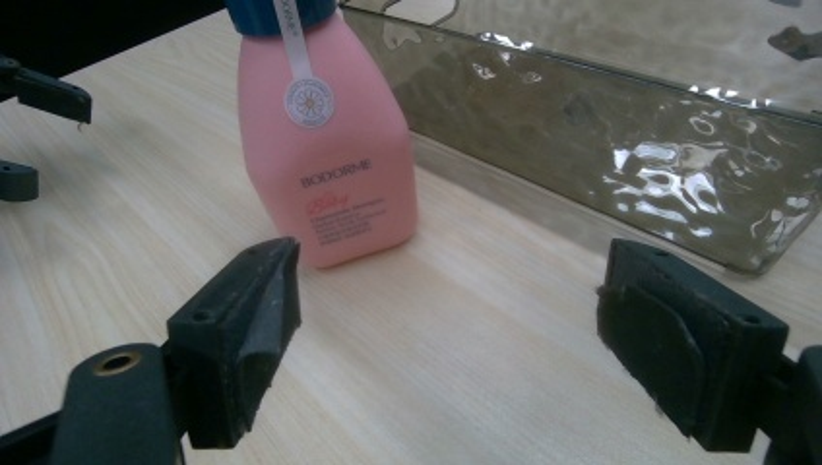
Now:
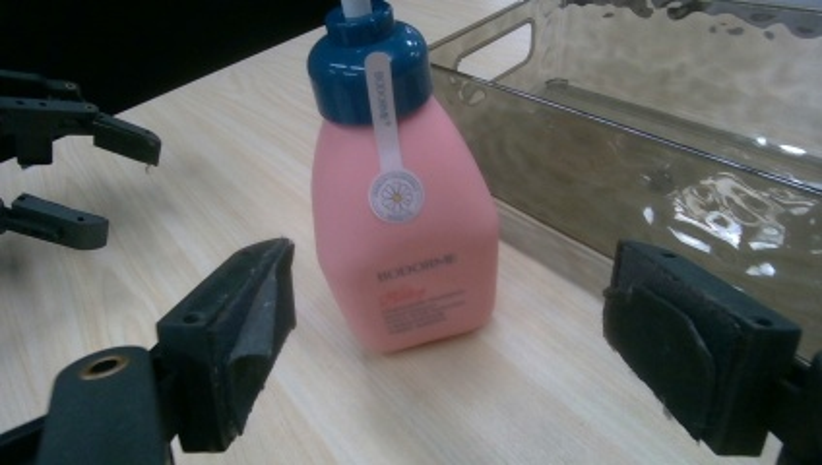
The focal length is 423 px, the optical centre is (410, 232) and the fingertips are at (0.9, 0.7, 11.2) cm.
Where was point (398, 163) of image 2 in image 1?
[308, 71]
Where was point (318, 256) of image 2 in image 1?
[247, 168]
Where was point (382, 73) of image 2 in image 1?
out of view
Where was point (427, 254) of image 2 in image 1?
[344, 160]
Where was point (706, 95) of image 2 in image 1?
[609, 39]
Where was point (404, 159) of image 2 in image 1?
[313, 68]
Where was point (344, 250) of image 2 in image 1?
[268, 157]
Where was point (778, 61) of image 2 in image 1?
[664, 3]
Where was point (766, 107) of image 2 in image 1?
[659, 47]
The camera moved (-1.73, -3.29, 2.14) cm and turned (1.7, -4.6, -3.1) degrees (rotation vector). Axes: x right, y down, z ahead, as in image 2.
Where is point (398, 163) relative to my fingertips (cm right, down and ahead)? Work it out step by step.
Same point in image 1: (308, 71)
Lens distortion: small
Corrected for the turn = (308, 71) rotated by (-1.7, 4.6, 3.1) degrees = (352, 83)
Shift in y = 83 − 163 = -80 px
Pixels from centre = 83 − 232 = -149 px
Depth = (focal length × move down − pixels from centre × move ahead) ÷ shift = (423 × (-3.29) − (-149) × 2.14) ÷ (-80) = (-1391.67 − (-318.86)) ÷ (-80) = -1072.81 ÷ (-80) = 13.4 cm
Right of the camera = (x − centre x) × depth ÷ focal length = (398 − 410) × 13.4 ÷ 423 = -0.4 cm
Down from the camera = (y − centre y) × depth ÷ focal length = (163 − 232) × 13.4 ÷ 423 = -2.2 cm
From the fingertips = (right, down, depth) − fingertips = (-0.4, -2.2, 13.4) − (0.9, 0.7, 11.2) = (-1.3, -2.9, 2.2) cm
If I closed now, would that point be between the fingertips? no
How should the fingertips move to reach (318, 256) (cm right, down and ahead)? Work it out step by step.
Same point in image 1: (247, 168)
Lens distortion: small
Corrected for the turn = (247, 168) rotated by (-1.7, 4.6, 3.1) degrees = (289, 175)
Shift in y = 175 − 256 = -81 px
Pixels from centre = 175 − 232 = -57 px
Depth = (focal length × move down − pixels from centre × move ahead) ÷ shift = (423 × (-3.29) − (-57) × 2.14) ÷ (-81) = (-1391.67 − (-121.98)) ÷ (-81) = -1269.69 ÷ (-81) = 15.7 cm
Right of the camera = (x − centre x) × depth ÷ focal length = (318 − 410) × 15.7 ÷ 423 = -3.4 cm
Down from the camera = (y − centre y) × depth ÷ focal length = (256 − 232) × 15.7 ÷ 423 = 0.9 cm
From the fingertips = (right, down, depth) − fingertips = (-3.4, 0.9, 15.7) − (0.9, 0.7, 11.2) = (-4.3, 0.2, 4.5) cm
If I closed now, would that point be between the fingertips? no
